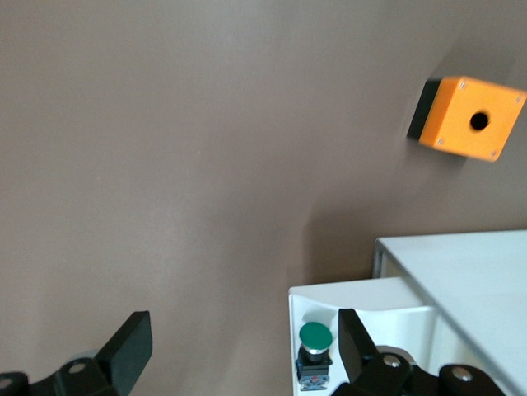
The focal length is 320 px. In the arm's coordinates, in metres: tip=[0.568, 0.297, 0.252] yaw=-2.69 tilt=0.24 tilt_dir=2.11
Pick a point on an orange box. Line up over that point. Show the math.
Orange box: pixel (465, 115)
Going straight down, the gripper lands at: (249, 177)
Error right in the image: about 0.225 m
Error up in the image: about 0.079 m
Image right, in the arm's axes = (cos(yaw), sin(yaw)) = (cos(-2.69), sin(-2.69)) = (-0.900, -0.436)
Image up, in the arm's axes = (-sin(yaw), cos(yaw)) = (0.436, -0.900)
Move = error right * image right + error up * image up = 0.225 * (-0.900, -0.436) + 0.079 * (0.436, -0.900) = (-0.168, -0.169) m
New position = tip + move = (0.568, 0.297) + (-0.168, -0.169) = (0.400, 0.128) m
Length of the move = sqrt((-0.168)^2 + (-0.169)^2) = 0.238 m
Lined up before moving (within 0.02 m)? 0.238 >= 0.02, so no
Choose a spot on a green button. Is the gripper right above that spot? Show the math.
Green button: pixel (315, 336)
Going straight down, the gripper lands at: (249, 177)
Error right in the image: about 0.071 m
Error up in the image: about -0.159 m
Image right, in the arm's axes = (cos(yaw), sin(yaw)) = (cos(-2.69), sin(-2.69)) = (-0.900, -0.436)
Image up, in the arm's axes = (-sin(yaw), cos(yaw)) = (0.436, -0.900)
Move = error right * image right + error up * image up = 0.071 * (-0.900, -0.436) + (-0.159) * (0.436, -0.900) = (-0.133, 0.112) m
New position = tip + move = (0.568, 0.297) + (-0.133, 0.112) = (0.435, 0.409) m
Length of the move = sqrt((-0.133)^2 + 0.112^2) = 0.174 m
Lined up (within 0.02 m)? 0.174 >= 0.02, so no
